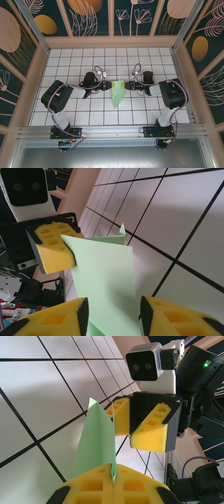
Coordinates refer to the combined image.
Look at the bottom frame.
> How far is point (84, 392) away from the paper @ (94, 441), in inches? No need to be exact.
5 inches
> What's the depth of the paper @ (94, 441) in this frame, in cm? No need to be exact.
15 centimetres
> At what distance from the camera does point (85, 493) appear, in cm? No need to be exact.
6 centimetres
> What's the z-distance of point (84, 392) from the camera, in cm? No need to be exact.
26 centimetres
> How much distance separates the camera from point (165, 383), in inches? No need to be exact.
7 inches
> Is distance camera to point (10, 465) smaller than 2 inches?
no
